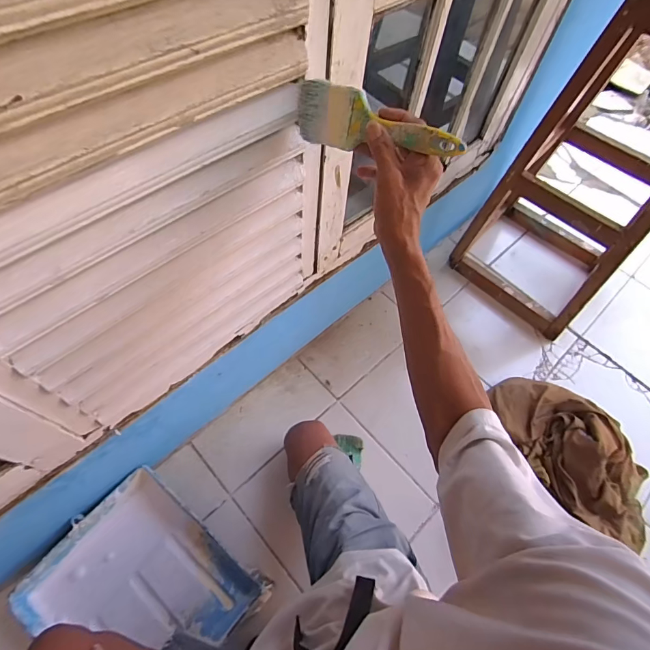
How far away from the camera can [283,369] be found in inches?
39.04

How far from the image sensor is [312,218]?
647mm

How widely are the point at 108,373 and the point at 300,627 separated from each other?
0.414m

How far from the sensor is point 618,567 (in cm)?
22.7

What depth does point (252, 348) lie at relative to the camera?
0.961 metres

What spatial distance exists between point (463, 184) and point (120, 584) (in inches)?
51.26

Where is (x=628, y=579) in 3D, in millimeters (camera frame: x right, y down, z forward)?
(172, 144, 219)

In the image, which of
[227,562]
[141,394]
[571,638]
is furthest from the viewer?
[227,562]

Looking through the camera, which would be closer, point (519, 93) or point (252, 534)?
point (252, 534)

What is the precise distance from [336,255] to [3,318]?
1.832 ft

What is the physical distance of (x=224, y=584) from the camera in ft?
2.396

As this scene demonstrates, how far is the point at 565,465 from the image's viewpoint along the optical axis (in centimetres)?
84.9

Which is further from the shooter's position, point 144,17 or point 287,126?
point 287,126

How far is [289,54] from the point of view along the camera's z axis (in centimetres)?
39.7

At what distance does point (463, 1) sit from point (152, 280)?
862 millimetres

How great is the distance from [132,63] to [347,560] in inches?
24.26

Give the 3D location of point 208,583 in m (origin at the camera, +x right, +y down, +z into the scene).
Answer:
(-0.221, 0.490, 0.734)

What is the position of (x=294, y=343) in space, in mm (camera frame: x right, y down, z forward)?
(-80, 50, 1020)

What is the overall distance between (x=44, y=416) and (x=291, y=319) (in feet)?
1.952

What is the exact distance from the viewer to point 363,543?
1.909 ft

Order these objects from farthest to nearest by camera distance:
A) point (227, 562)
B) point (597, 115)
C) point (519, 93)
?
point (597, 115), point (519, 93), point (227, 562)

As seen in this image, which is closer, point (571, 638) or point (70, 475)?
point (571, 638)

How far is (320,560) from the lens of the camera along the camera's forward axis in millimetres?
596
